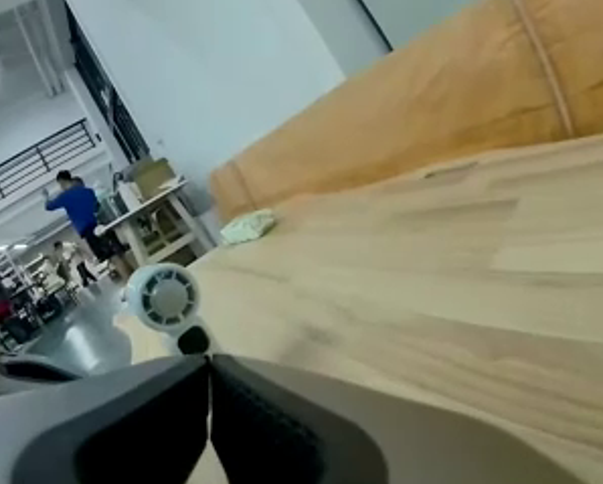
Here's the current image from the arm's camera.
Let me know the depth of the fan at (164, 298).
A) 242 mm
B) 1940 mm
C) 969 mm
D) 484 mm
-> A
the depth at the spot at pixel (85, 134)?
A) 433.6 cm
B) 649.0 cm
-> A
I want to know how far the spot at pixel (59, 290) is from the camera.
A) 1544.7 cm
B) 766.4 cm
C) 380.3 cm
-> C
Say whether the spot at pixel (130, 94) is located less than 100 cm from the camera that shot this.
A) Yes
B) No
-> B
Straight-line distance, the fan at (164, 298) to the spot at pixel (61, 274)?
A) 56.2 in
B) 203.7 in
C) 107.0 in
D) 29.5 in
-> B
